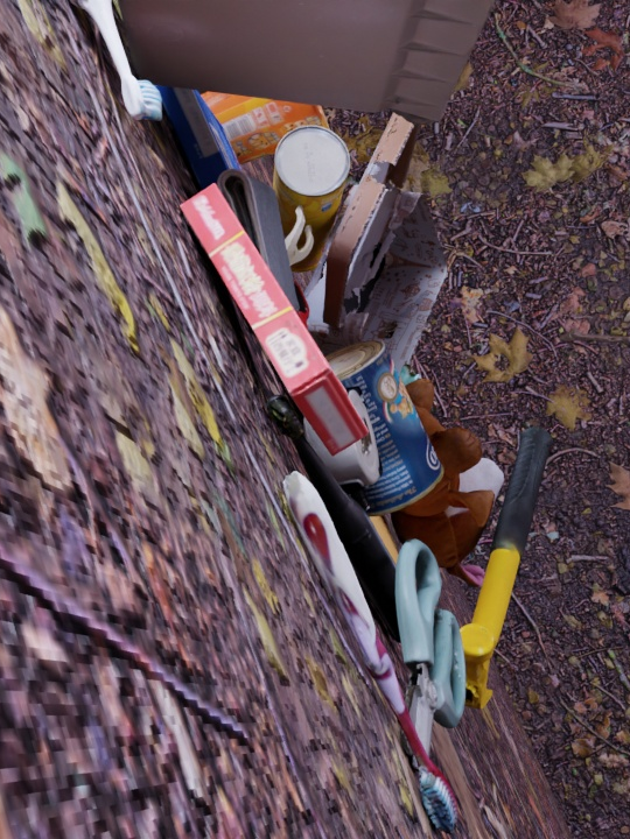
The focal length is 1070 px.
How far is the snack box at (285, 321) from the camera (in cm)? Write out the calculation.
Opposite edges: (195, 194), (351, 446)
Real size ≈ 16.4 cm
Apparent size = √((351 − 195)² + (446 − 194)²) = 296 px
Distance = focal length × real size ÷ apparent size = 1070 × 16.4 ÷ 296 = 59.3 cm
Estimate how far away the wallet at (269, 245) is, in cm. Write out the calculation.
Opposite edges: (220, 174), (301, 304)
Real size ≈ 10.4 cm
Apparent size = √((301 − 220)² + (304 − 174)²) = 153 px
Distance = focal length × real size ÷ apparent size = 1070 × 10.4 ÷ 153 = 72.7 cm
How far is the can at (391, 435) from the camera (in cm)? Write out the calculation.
Opposite edges: (365, 341), (405, 508)
Real size ≈ 12.6 cm
Apparent size = √((405 − 365)² + (508 − 341)²) = 172 px
Distance = focal length × real size ÷ apparent size = 1070 × 12.6 ÷ 172 = 78.4 cm
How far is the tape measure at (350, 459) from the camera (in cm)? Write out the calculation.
Opposite edges: (306, 421), (350, 485)
Real size ≈ 5.0 cm
Apparent size = √((350 − 306)² + (485 − 421)²) = 78 px
Distance = focal length × real size ÷ apparent size = 1070 × 5.0 ÷ 78 = 68.6 cm
